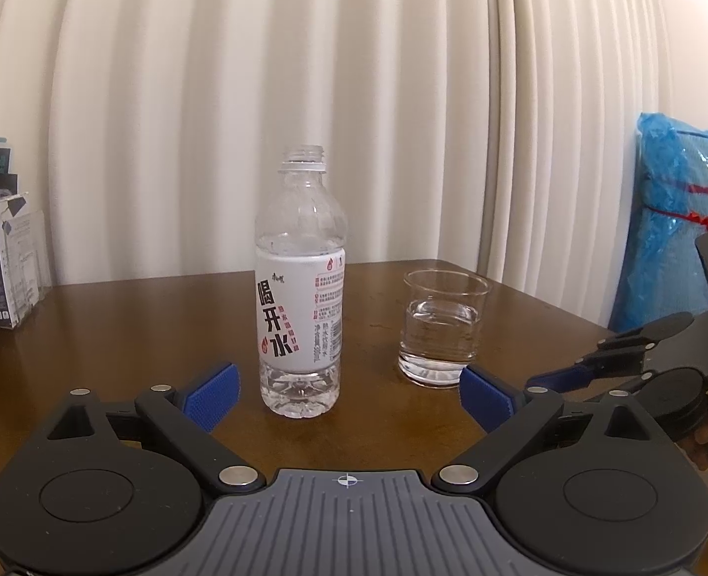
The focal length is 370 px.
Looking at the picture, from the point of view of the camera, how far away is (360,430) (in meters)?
0.246

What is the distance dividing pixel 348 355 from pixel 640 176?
4.073 feet

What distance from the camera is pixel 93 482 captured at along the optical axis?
5.0 centimetres

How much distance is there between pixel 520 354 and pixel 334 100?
52.2 centimetres

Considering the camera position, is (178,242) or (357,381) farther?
(178,242)

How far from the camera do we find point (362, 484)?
0.061m

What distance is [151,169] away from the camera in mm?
512

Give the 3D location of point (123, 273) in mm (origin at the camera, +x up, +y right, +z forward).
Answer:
(25, -382, 541)

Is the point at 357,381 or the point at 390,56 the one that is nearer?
the point at 357,381

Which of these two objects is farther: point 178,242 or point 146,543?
point 178,242

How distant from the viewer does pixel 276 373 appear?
24.3 centimetres

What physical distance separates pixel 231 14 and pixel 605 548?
27.52 inches

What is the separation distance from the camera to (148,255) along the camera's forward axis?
21.37 inches

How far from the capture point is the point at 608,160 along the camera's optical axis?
90.4 centimetres

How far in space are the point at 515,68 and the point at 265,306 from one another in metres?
0.784

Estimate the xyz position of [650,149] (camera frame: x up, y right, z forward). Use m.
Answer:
(0.457, 0.983, 0.890)

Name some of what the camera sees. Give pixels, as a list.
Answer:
- glass [443, 334]
- blue plastic bag [681, 212]
- clear plastic bottle [301, 291]

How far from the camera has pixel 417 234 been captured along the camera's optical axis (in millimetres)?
752
